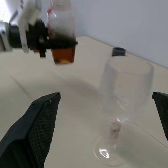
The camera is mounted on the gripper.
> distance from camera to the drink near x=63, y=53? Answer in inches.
12.0 inches
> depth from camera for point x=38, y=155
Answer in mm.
66 millimeters
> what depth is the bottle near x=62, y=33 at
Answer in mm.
271 millimeters
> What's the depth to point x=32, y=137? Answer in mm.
62 millimeters
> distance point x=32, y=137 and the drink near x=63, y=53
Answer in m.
0.260 meters
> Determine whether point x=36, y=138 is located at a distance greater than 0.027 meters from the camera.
yes
